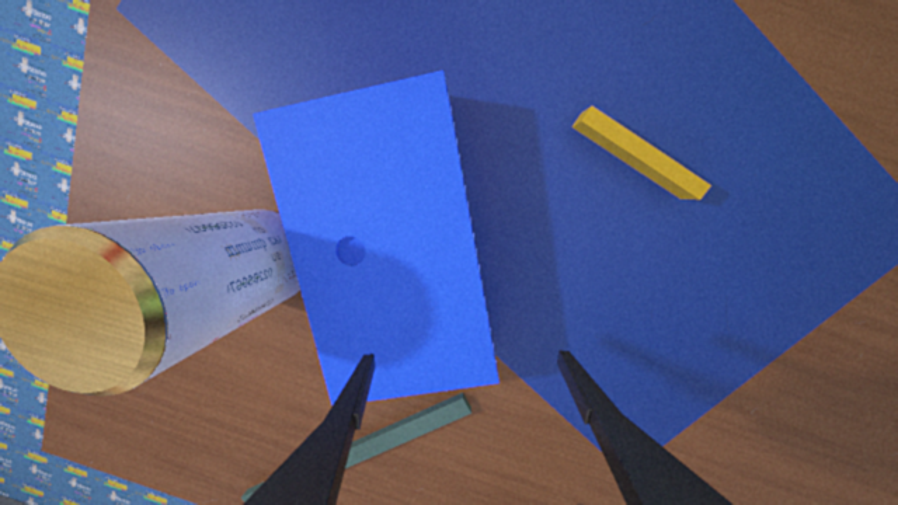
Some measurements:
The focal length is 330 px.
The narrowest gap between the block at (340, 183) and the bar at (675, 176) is 0.073 m.
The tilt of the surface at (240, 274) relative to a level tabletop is 90 deg.
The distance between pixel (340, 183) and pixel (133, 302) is 0.099 m.
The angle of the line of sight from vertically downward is 11 deg.
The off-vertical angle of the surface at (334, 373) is 90 deg.
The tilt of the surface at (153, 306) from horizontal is 46 deg.
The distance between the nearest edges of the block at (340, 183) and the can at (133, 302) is 0.009 m.
